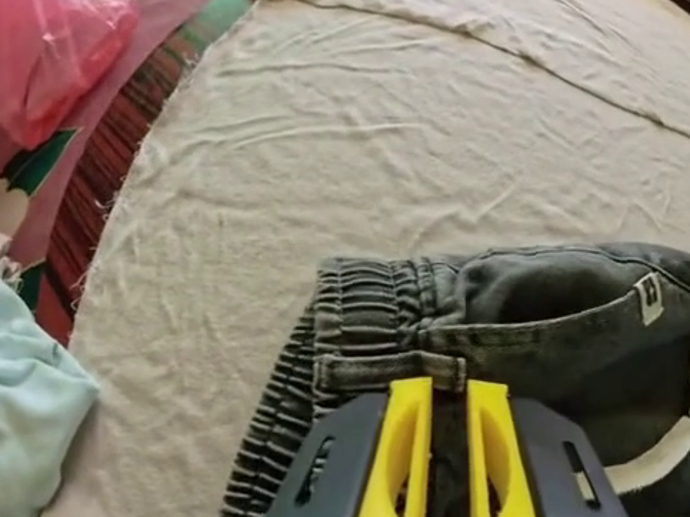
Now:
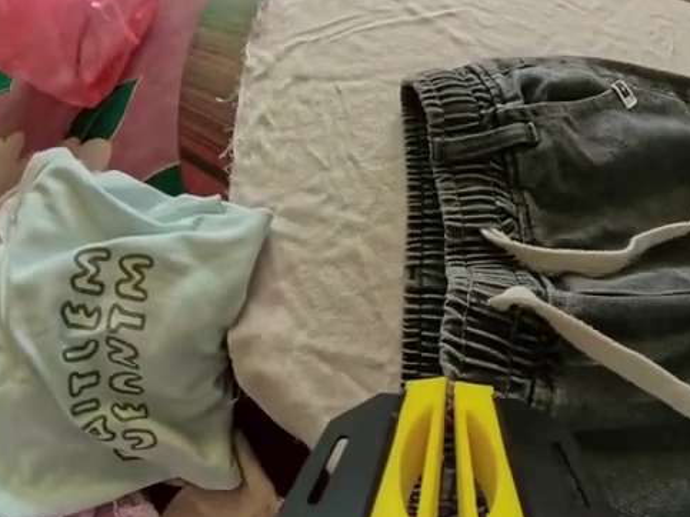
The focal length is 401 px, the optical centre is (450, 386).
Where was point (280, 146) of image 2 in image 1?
[135, 287]
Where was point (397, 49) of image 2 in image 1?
[311, 172]
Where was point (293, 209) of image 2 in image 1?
[127, 378]
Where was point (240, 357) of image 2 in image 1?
out of view
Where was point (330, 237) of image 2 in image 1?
[159, 428]
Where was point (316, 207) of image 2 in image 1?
[151, 383]
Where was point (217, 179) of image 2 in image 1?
[66, 312]
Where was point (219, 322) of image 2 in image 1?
[31, 503]
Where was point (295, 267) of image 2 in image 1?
[116, 457]
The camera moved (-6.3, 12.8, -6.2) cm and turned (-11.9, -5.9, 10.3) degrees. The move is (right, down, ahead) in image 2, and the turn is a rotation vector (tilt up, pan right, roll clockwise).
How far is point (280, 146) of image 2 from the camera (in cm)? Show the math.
Match in image 1: (135, 287)
Lens distortion: too large to triangulate
Estimated depth ≈ 29.0 cm
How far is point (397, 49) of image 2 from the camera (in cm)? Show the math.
Match in image 1: (311, 172)
Lens distortion: too large to triangulate
Estimated depth ≈ 30.7 cm
